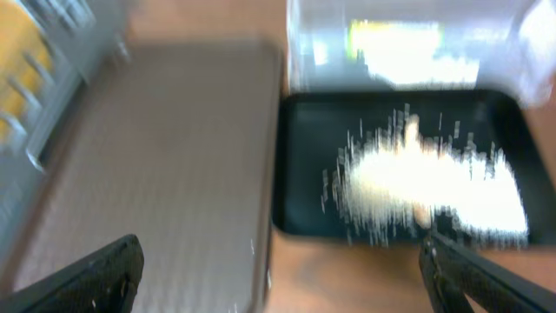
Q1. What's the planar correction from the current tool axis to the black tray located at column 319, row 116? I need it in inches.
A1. 2.2 inches right / 1.4 inches down

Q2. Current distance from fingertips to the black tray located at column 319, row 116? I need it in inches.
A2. 11.7 inches

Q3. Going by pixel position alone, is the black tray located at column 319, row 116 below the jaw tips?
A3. no

